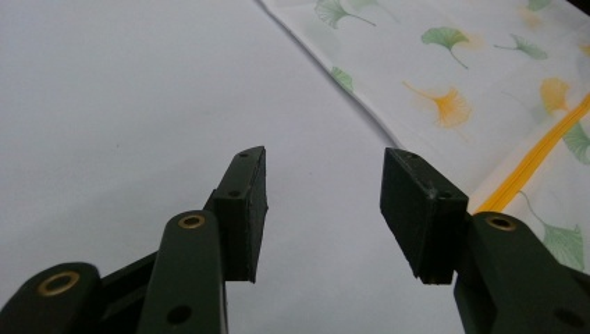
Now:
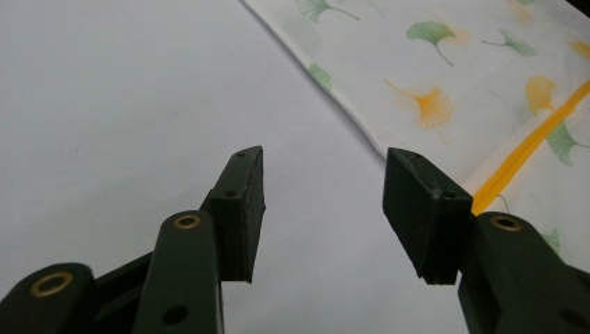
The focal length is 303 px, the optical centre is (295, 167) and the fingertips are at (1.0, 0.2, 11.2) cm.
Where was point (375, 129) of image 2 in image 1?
[397, 129]
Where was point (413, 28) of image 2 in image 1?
[428, 33]
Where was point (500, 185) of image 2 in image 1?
[520, 182]
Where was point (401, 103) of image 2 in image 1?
[420, 104]
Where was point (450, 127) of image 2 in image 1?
[468, 126]
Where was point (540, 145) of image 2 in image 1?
[557, 144]
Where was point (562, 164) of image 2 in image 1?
[580, 163]
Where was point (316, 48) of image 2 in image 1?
[336, 51]
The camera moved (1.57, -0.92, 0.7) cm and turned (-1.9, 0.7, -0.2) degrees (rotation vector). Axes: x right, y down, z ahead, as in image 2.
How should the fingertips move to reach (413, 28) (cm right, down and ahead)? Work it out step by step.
Match in image 1: (428, 33)
Lens distortion: small
Corrected for the turn = (428, 33) rotated by (1.9, -0.7, 0.2) degrees = (426, 22)
Disparity in x = 426 - 413 = 13 px
Pixels from centre = 426 - 295 = 131 px
Depth = (focal length * move right - pixels from centre * move ahead) / disparity = (303 * 1.57 - 131 * 0.7) / 13 = (475.71 - 91.7) / 13 = 384.01 / 13 = 29.5 cm
Right of the camera ≈ 11.7 cm
Down from the camera ≈ -13.6 cm
From the fingertips = (right, down, depth) - fingertips = (11.7, -13.6, 29.5) - (1.0, 0.2, 11.2) = (10.7, -13.8, 18.3) cm
Between the fingers? no
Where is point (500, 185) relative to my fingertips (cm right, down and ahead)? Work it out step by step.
Match in image 1: (520, 182)
Lens distortion: small
Corrected for the turn = (520, 182) rotated by (1.9, -0.7, 0.2) degrees = (514, 173)
Disparity in x = 514 - 500 = 14 px
Pixels from centre = 514 - 295 = 219 px
Depth = (focal length * move right - pixels from centre * move ahead) / disparity = (303 * 1.57 - 219 * 0.7) / 14 = (475.71 - 153.3) / 14 = 322.41 / 14 = 23.0 cm
Right of the camera ≈ 15.7 cm
Down from the camera ≈ 1.4 cm
From the fingertips = (right, down, depth) - fingertips = (15.7, 1.4, 23.0) - (1.0, 0.2, 11.2) = (14.7, 1.2, 11.8) cm
Between the fingers? no
